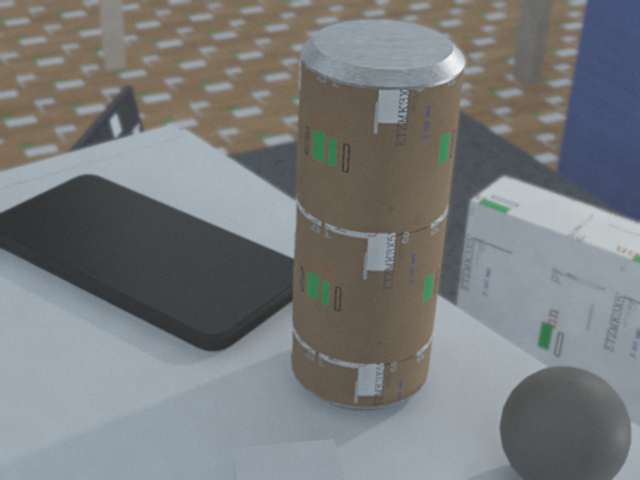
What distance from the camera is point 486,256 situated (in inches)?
30.89

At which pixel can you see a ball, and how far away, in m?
[565,426], 0.321 m

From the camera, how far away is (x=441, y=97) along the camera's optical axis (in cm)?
31.7

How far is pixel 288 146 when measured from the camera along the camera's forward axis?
4.922 ft

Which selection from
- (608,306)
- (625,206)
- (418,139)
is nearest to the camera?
(418,139)

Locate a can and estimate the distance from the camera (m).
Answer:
[371, 207], 0.329 m

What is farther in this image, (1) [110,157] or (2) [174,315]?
(1) [110,157]

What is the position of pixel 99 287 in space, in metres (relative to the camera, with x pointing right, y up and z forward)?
(-0.092, -0.020, 0.428)

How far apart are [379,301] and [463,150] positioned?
1.188 m

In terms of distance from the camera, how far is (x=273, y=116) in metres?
3.161

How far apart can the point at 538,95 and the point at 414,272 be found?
3.150 metres

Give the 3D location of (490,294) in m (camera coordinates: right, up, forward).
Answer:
(0.133, -0.042, 0.797)

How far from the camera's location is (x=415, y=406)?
38.2 centimetres

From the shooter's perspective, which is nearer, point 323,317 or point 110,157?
point 323,317

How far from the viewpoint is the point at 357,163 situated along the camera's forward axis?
12.69 inches

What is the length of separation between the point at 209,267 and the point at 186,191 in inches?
3.34

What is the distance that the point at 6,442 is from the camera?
357mm

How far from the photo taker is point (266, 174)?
1423mm

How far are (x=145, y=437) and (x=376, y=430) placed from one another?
8.2 centimetres
